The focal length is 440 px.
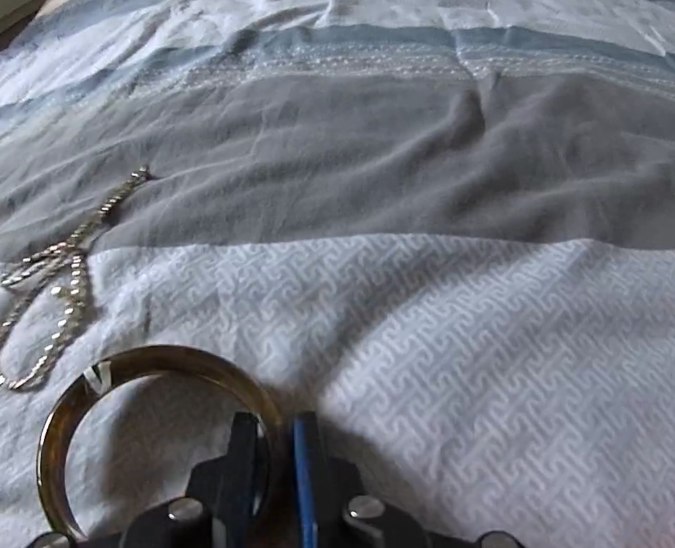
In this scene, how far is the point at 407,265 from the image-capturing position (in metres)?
0.146

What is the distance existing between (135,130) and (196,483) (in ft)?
0.741

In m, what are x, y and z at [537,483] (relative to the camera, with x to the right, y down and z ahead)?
(0.054, 0.052, 0.096)

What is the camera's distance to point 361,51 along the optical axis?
0.279 metres

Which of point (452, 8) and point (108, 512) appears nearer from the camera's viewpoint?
point (108, 512)

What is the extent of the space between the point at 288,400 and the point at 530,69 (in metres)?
0.255

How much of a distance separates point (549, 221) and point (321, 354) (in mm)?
100

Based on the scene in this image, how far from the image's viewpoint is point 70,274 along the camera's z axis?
0.532 feet

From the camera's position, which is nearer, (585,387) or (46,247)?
(585,387)

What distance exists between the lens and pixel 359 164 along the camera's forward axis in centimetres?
18.5

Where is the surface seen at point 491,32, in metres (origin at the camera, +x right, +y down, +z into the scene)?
(0.129, -0.194, 0.297)

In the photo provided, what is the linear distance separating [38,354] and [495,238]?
17.6 centimetres

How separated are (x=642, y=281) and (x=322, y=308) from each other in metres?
0.117

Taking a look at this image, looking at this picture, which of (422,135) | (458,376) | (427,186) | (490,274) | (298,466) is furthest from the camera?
(422,135)

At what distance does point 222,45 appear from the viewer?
0.321 meters

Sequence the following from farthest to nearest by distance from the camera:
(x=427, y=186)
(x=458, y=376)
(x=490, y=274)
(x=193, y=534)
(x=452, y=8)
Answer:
(x=452, y=8) > (x=427, y=186) > (x=490, y=274) > (x=458, y=376) > (x=193, y=534)

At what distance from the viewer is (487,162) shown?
178mm

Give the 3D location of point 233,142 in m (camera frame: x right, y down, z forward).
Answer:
(-0.050, -0.067, 0.208)

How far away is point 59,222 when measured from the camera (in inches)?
7.38

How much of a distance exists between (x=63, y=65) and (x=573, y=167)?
55.3 cm

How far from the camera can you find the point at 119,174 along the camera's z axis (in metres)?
0.206

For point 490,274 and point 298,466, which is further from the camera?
point 490,274

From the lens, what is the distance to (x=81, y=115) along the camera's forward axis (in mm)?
280
